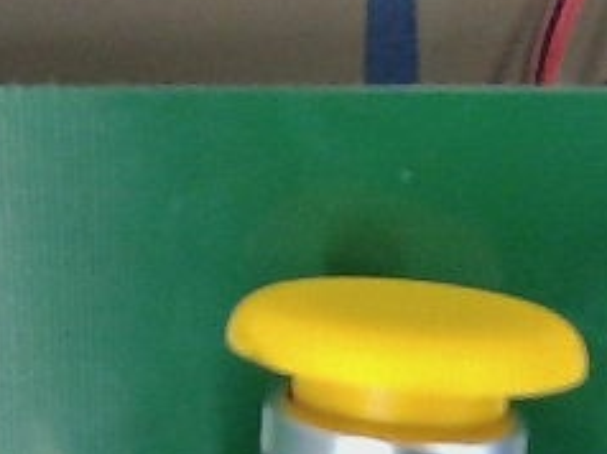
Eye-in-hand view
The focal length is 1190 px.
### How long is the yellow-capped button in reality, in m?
0.042

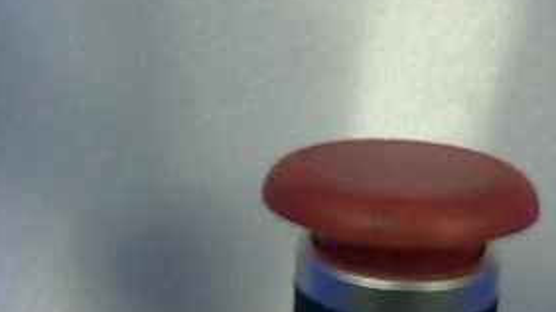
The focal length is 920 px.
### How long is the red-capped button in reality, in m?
0.040

